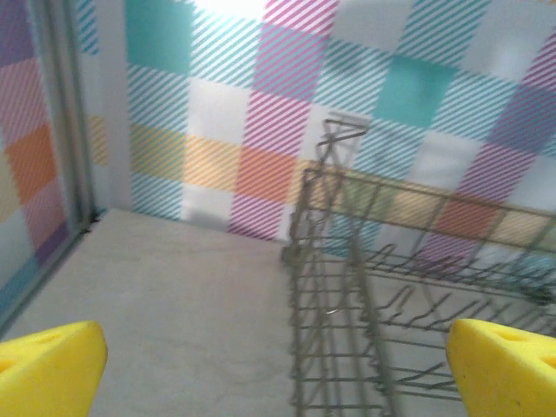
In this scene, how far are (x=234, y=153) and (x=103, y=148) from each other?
0.692 feet

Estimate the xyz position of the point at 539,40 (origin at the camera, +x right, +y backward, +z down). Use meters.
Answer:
(0.332, -0.421, -0.211)

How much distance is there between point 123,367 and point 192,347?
0.079 metres

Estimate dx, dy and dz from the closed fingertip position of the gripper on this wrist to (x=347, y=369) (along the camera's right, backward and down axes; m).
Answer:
(0.096, -0.347, 0.173)

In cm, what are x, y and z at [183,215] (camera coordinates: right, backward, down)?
(-16.0, -60.9, 1.1)

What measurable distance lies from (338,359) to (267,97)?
1.215ft

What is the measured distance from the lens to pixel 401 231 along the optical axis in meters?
0.601

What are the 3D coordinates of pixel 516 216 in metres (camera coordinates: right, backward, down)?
(0.412, -0.571, 0.012)

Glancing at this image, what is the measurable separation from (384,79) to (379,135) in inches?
3.20

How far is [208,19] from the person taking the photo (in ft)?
1.413

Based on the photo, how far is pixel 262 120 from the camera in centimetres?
50.2

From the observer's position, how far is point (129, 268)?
50.0 centimetres

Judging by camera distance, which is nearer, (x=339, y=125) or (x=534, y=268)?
(x=339, y=125)

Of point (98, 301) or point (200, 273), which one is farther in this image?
point (200, 273)

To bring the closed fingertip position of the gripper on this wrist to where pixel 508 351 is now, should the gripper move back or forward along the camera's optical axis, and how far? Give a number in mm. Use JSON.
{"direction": "back", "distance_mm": 22}

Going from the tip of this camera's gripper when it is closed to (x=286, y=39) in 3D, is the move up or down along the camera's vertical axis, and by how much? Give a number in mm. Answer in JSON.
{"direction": "up", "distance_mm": 255}

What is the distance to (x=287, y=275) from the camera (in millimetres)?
555

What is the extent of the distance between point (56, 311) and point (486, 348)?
48.2 centimetres

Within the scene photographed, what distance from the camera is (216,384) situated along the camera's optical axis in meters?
0.390

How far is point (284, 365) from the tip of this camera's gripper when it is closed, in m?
0.371

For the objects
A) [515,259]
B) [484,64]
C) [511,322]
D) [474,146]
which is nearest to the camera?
[484,64]

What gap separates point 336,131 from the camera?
19.88 inches

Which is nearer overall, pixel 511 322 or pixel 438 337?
pixel 438 337

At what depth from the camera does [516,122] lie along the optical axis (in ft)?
1.581

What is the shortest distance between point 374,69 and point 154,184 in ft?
1.268

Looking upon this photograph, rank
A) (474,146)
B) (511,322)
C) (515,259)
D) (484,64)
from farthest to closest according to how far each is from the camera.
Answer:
(515,259)
(511,322)
(474,146)
(484,64)

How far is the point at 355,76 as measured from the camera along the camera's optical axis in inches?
18.08
